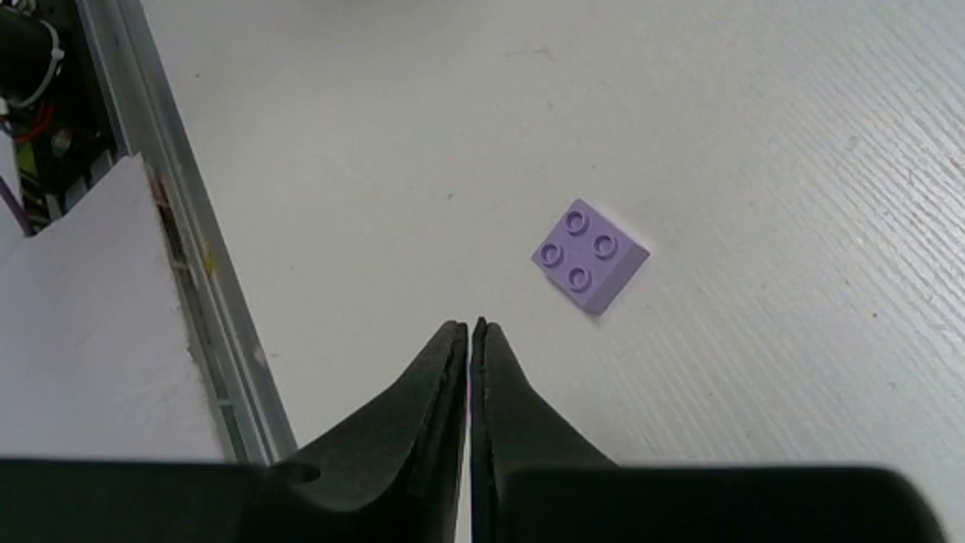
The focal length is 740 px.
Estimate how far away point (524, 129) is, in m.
0.335
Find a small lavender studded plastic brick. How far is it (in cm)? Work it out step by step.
Pixel: (587, 255)
Edges: (553, 231), (622, 286)
Size in pixels = √((622 - 553)² + (286 - 231)²) = 88 px
True size ≈ 3.5 cm
Distance = focal length · true size / size in pixels = 740 · 3.5 / 88 = 29.4 cm
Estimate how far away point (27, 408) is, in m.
0.482
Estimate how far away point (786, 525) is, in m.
0.031
